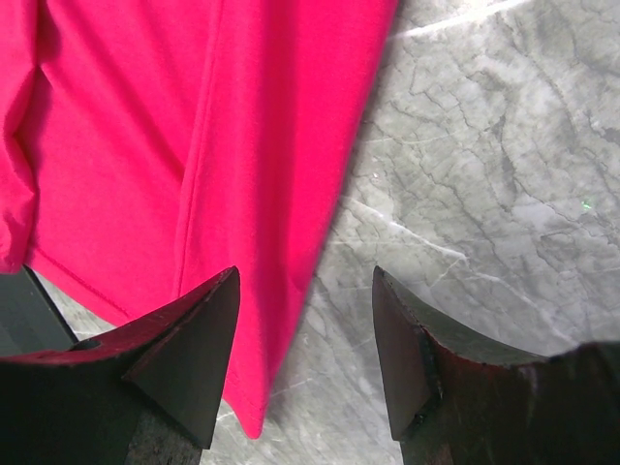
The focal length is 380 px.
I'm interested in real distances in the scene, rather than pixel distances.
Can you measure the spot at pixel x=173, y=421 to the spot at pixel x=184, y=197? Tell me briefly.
Approximately 12.5 cm.
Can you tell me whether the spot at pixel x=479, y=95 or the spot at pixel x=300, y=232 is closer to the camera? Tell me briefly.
It looks like the spot at pixel x=479, y=95 is nearer.
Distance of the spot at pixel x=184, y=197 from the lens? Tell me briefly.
It's 18.8 cm away.
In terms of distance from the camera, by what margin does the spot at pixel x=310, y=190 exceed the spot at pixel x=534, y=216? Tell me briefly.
Depth difference is 2.5 cm.
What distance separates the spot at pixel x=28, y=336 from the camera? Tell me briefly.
29.4 cm or so.
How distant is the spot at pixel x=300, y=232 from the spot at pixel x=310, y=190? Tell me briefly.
Just about 2.0 cm.
